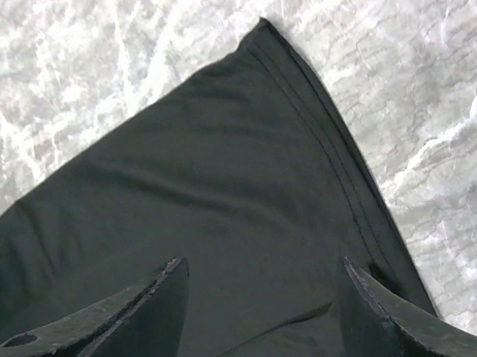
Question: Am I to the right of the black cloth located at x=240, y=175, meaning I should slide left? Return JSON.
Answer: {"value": true}

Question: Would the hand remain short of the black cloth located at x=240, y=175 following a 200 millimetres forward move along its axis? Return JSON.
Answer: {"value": false}

